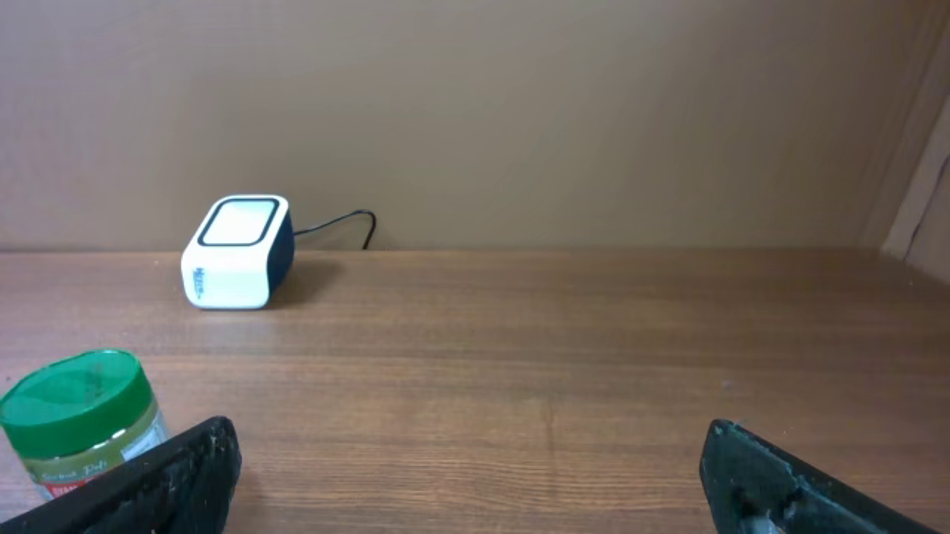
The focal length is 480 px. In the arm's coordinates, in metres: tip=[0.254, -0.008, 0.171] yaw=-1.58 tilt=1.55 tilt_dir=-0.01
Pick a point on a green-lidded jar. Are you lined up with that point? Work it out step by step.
Green-lidded jar: at (80, 414)
Going straight down, the gripper lands: below the image
Gap right in the image ≈ -0.205 m
Gap up in the image ≈ 0.119 m
Image right, in the arm's axes = (cos(yaw), sin(yaw)) = (cos(-1.58), sin(-1.58)) = (-0.009, -1.000)
Image up, in the arm's axes = (-sin(yaw), cos(yaw)) = (1.000, -0.009)
Move = gap right × image right + gap up × image up = -0.205 × (-0.009, -1.000) + 0.119 × (1.000, -0.009) = (0.121, 0.204) m
Goal = tip + move = (0.254, -0.008) + (0.121, 0.204) = (0.375, 0.196) m
Distance to move = √(0.121² + 0.204²) = 0.237 m
Lined up (within 0.02 m)? 0.237 ≥ 0.02, so no
